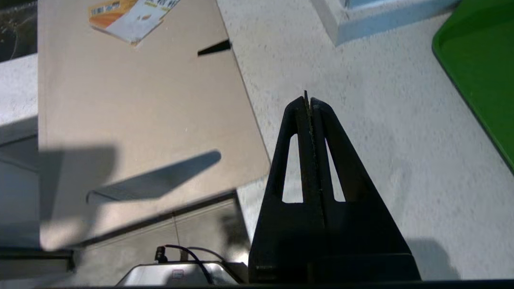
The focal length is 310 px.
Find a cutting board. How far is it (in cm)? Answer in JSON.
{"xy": [152, 144], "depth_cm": 36.8}
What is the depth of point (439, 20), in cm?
42.1
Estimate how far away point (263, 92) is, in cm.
39.1
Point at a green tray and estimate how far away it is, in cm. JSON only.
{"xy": [508, 41], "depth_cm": 40.2}
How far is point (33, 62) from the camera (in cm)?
43.1
